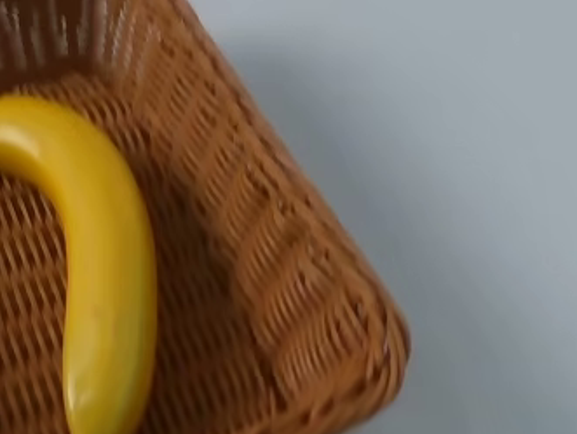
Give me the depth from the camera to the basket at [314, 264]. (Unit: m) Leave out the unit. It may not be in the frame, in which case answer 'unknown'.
0.41
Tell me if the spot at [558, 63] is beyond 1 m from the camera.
No
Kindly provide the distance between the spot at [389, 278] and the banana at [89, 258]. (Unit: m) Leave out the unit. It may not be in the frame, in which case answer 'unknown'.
0.15
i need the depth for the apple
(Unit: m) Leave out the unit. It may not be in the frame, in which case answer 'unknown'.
unknown
